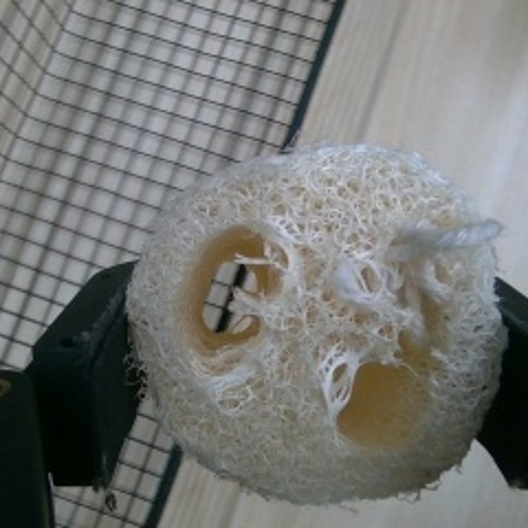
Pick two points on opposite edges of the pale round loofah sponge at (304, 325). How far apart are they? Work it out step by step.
True size ~ 5.9 cm
Endpoints: (132, 336), (498, 314)
Size in the image = sqrt((498 - 132)**2 + (336 - 314)**2) = 367 px
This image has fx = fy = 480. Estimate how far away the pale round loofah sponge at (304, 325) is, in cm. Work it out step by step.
Depth = focal length * true size / size in the image = 480 * 5.9 / 367 = 7.7 cm
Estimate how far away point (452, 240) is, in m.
0.07
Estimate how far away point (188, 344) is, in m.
0.08
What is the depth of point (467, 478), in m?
0.24
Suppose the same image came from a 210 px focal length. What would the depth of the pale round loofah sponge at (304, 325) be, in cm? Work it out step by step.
Depth = focal length * true size / size in the image = 210 * 5.9 / 367 = 3.4 cm
